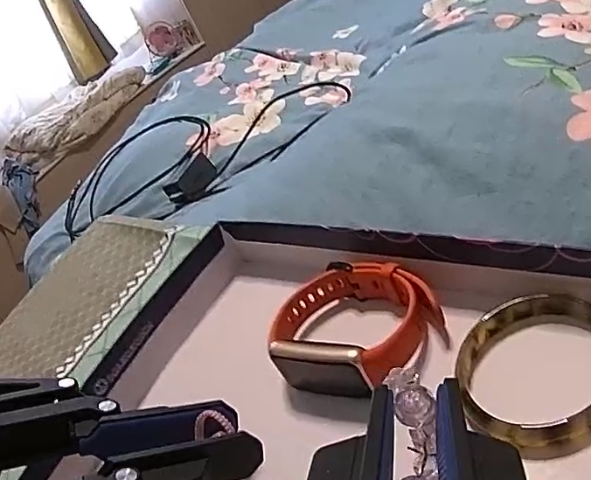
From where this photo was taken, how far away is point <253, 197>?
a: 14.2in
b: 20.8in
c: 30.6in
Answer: b
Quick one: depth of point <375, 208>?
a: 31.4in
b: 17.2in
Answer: b
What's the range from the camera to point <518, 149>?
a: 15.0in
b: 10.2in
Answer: a
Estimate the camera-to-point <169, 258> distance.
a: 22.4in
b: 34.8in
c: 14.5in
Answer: c
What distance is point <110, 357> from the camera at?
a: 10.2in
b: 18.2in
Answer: a
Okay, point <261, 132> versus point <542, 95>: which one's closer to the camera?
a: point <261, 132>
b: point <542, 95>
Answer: b
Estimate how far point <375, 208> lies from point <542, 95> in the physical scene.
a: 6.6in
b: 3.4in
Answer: a
